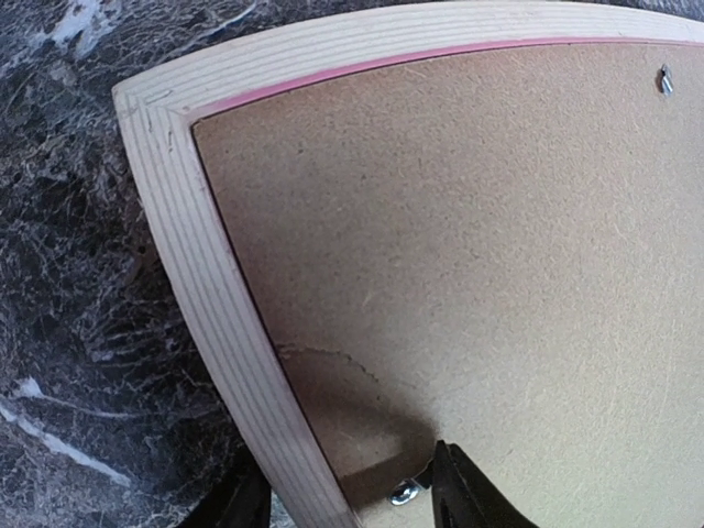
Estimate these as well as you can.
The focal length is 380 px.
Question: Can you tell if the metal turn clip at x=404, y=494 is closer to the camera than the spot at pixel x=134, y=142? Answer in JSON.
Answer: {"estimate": false}

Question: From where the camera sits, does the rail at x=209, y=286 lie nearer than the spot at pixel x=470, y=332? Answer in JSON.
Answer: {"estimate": true}

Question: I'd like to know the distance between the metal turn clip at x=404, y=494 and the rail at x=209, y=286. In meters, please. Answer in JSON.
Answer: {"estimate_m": 0.087}

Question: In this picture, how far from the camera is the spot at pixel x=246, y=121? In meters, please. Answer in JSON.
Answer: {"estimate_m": 0.089}

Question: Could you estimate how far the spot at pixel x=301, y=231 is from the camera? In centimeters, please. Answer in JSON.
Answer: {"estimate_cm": 9.4}

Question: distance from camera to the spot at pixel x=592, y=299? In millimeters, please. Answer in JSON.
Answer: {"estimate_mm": 113}

